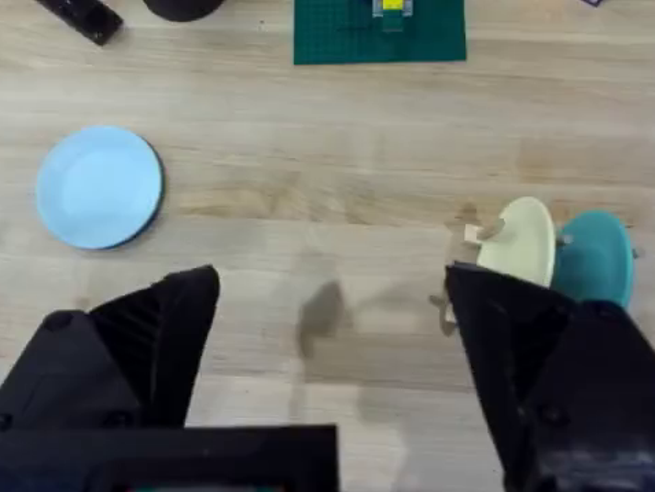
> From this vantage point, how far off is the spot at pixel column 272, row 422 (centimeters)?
Roughly 42.0 cm.
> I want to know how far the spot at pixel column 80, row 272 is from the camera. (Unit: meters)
The depth is 0.449 m.
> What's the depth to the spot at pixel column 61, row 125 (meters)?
Approximately 0.473 m.
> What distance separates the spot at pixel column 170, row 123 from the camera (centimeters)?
Close to 46.8 cm.
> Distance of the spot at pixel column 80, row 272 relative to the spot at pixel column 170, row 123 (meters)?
Around 0.159 m.
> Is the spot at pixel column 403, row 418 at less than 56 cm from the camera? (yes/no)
Yes
